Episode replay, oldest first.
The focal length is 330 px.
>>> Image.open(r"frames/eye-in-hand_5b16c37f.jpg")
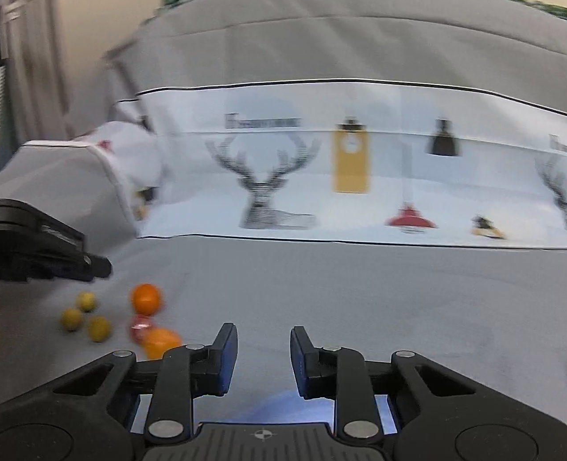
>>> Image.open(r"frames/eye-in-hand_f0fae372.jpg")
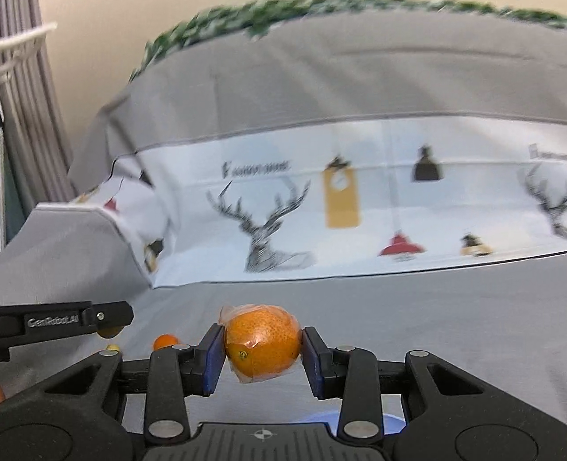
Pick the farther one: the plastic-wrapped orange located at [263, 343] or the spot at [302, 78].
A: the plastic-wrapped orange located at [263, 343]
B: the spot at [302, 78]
B
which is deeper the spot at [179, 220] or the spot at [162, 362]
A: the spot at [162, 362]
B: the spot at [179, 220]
B
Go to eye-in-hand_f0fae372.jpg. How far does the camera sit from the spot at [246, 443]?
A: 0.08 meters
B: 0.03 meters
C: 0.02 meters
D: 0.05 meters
D
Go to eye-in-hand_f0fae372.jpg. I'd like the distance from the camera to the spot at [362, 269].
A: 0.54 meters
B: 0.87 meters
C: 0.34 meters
A
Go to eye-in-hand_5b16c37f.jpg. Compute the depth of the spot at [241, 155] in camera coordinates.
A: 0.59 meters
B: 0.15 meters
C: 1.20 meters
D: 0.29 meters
A
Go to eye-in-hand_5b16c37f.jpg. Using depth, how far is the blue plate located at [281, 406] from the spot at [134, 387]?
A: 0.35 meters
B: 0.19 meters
B
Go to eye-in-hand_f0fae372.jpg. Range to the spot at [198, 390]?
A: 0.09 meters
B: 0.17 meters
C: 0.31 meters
A
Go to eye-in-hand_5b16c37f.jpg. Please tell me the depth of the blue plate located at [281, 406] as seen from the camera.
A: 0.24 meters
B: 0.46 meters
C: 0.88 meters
A
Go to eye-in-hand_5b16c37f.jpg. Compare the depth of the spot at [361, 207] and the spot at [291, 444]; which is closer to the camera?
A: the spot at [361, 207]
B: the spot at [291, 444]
B
